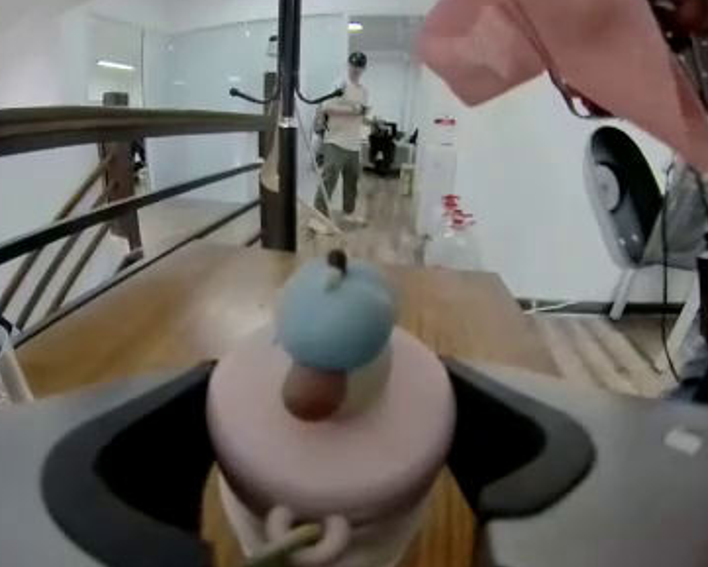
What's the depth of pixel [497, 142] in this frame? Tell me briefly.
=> 1.47 metres from the camera.
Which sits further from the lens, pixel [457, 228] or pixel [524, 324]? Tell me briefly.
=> Probably pixel [457, 228].
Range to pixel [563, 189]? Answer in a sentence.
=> Its depth is about 1.42 metres.
